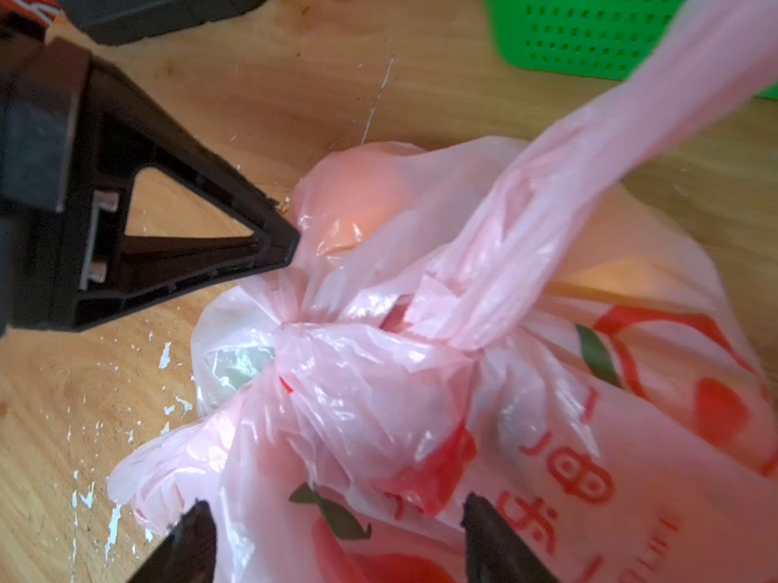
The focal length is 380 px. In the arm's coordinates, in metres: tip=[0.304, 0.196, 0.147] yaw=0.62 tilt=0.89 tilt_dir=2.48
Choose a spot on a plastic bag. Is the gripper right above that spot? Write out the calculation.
Plastic bag: pixel (389, 358)
Going straight down, the gripper lands at: (417, 486)
Error right in the picture ~ 0.015 m (as if seen from straight overhead; perspective puts the point's pixel left of the landing spot)
Error up in the picture ~ 0.038 m
Picture right, in the arm's axes = (cos(yaw), sin(yaw)) = (cos(0.62), sin(0.62)) = (0.814, 0.581)
Picture up, in the arm's axes = (-sin(yaw), cos(yaw)) = (-0.581, 0.814)
Move = error right * picture right + error up * picture up = 0.015 * (0.814, 0.581) + 0.038 * (-0.581, 0.814) = (-0.010, 0.040) m
New position = tip + move = (0.304, 0.196) + (-0.010, 0.040) = (0.294, 0.236) m
Distance to move = sqrt((-0.010)**2 + 0.040**2) = 0.041 m
Lined up (within 0.02 m)? 0.041 >= 0.02, so no
